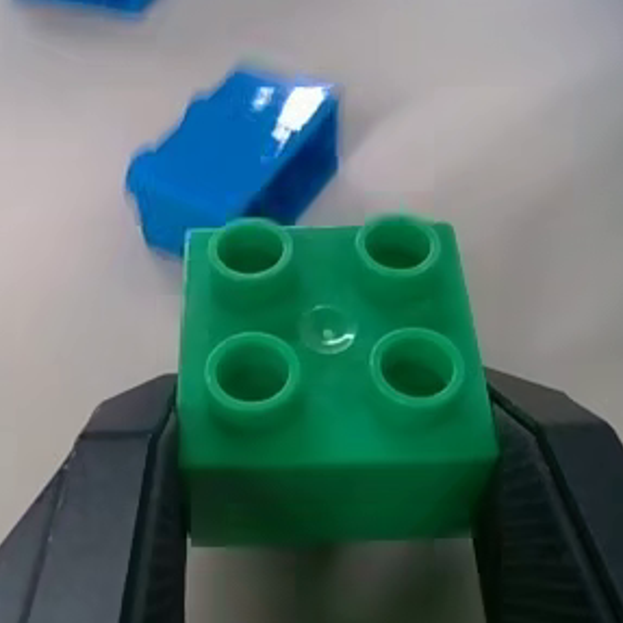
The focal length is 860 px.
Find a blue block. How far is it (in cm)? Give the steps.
Pixel: (255, 144)
Edge pixels: (126, 184), (335, 125)
Size in the image = sqrt((335 - 126)**2 + (184 - 125)**2) = 217 px
Physical size ~ 3.7 cm
Distance = focal length * physical size / size in the image = 860 * 3.7 / 217 = 14.7 cm
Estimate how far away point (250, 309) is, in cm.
9.0
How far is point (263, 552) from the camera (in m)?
0.104
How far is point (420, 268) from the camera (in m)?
0.089
